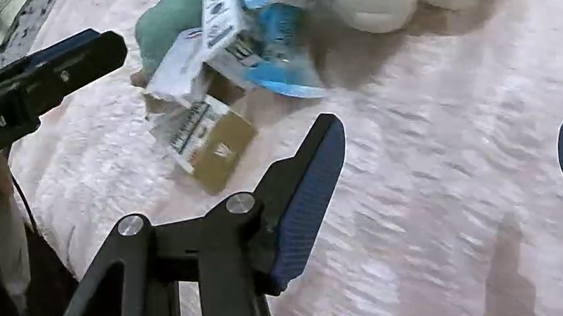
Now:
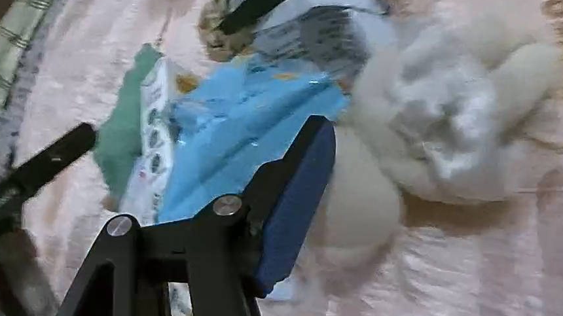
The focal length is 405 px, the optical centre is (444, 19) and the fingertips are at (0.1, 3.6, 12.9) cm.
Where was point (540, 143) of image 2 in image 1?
out of view
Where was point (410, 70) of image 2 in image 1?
out of view
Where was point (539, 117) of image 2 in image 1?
out of view
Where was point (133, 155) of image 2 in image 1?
[177, 30]
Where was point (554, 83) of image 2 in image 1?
out of view
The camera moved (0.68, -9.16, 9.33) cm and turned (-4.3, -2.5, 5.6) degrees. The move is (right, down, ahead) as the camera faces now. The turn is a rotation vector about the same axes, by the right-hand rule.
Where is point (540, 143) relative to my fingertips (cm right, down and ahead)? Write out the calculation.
Same point in image 1: out of view, so can't triangulate
Depth ≈ 14.1 cm
Right of the camera ≈ 3.5 cm
Down from the camera ≈ 4.6 cm
From the fingertips = (right, down, depth) − fingertips = (3.5, 4.6, 14.1) − (0.1, 3.6, 12.9) = (3.4, 1.0, 1.2) cm
Would closing now pinch that exact spot? maybe
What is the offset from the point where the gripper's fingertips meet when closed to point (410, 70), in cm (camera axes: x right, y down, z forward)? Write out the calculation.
Same point in image 1: out of view, so can't triangulate
Depth ≈ 14.0 cm
Right of the camera = (x − centre x) × depth ÷ focal length = (410 − 444) × 14.0 ÷ 405 = -1.2 cm
Down from the camera = (y − centre y) × depth ÷ focal length = (70 − 19) × 14.0 ÷ 405 = 1.8 cm
From the fingertips = (right, down, depth) − fingertips = (-1.2, 1.8, 14.0) − (0.1, 3.6, 12.9) = (-1.3, -1.8, 1.1) cm
Would closing now pinch that exact spot? no
